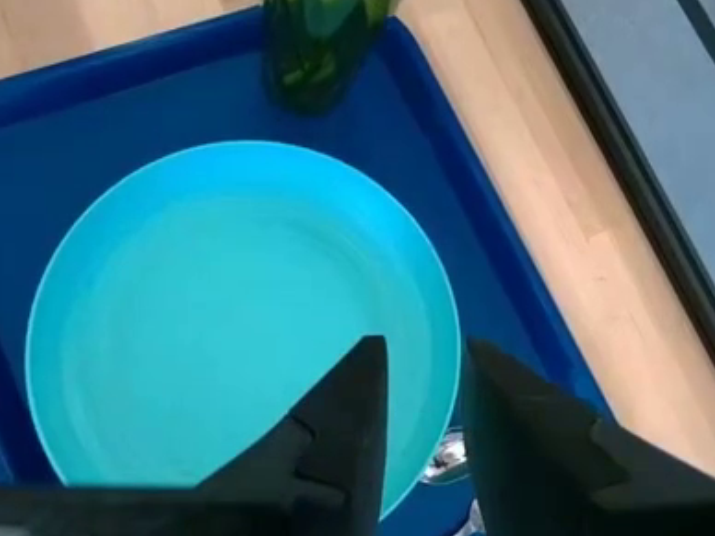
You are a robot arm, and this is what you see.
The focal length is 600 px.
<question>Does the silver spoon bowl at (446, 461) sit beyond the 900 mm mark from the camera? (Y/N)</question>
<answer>N</answer>
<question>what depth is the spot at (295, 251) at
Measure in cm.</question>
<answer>around 39.4 cm</answer>
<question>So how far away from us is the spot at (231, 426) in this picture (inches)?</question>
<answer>around 14.1 in</answer>
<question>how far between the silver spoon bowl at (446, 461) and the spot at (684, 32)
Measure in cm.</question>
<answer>around 168.9 cm</answer>
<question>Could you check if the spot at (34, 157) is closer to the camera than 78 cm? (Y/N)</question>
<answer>Y</answer>
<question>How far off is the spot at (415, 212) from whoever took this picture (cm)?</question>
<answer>around 43.5 cm</answer>
